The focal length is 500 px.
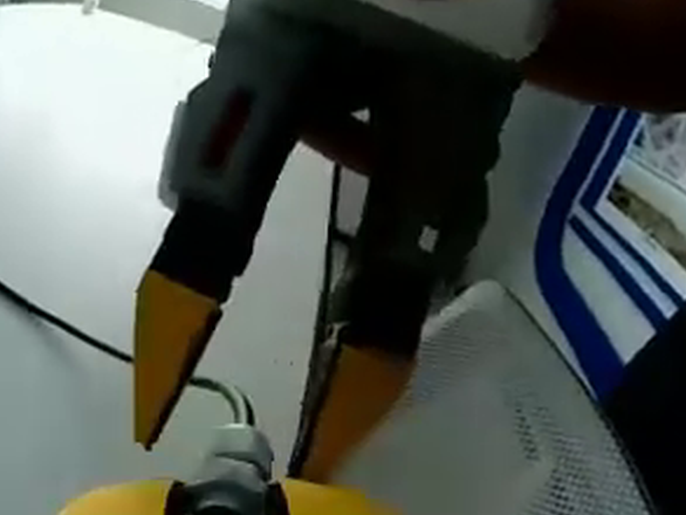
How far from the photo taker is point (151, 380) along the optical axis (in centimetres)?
12.2

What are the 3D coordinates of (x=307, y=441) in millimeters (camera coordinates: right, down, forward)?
(-8, 50, 128)

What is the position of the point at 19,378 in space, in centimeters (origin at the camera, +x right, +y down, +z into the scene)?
(-19.6, 7.7, 25.2)

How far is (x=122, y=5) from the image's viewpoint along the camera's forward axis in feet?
6.94

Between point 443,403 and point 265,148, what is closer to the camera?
point 265,148

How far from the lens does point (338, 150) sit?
0.16m

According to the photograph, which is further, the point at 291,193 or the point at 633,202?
the point at 633,202

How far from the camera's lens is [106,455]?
0.24 m

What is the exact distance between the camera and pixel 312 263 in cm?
56.6

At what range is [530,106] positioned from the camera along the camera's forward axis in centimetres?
215.1

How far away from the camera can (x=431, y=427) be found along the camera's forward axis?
284 millimetres

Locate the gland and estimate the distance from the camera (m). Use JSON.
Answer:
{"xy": [228, 467], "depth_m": 0.116}

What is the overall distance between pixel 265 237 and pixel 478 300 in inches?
12.36

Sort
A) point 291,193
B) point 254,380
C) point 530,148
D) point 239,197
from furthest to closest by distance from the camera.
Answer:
point 530,148
point 291,193
point 254,380
point 239,197

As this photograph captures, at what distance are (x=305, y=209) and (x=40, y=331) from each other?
444 millimetres

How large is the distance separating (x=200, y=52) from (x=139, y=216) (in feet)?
4.17

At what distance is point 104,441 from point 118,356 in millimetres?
73

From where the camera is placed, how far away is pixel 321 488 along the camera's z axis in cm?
10.6
